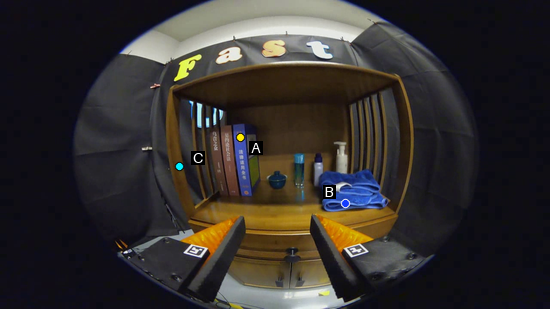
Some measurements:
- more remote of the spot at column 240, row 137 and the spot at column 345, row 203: The spot at column 240, row 137
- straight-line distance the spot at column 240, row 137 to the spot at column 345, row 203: 14.9 in
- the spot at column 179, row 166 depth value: 11.0 in
